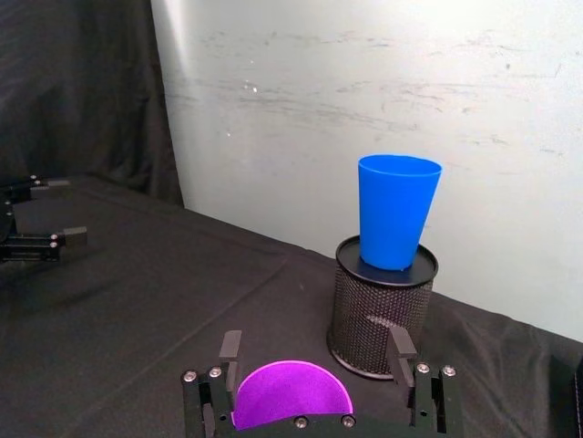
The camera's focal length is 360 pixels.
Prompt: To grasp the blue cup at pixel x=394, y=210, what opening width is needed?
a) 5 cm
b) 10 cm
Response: a

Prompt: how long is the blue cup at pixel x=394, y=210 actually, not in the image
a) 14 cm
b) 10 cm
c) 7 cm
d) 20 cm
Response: b

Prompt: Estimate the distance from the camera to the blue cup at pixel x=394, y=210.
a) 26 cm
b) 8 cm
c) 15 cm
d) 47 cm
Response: a

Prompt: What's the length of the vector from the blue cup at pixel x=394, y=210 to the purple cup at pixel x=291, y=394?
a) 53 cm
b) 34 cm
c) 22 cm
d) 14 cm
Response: d

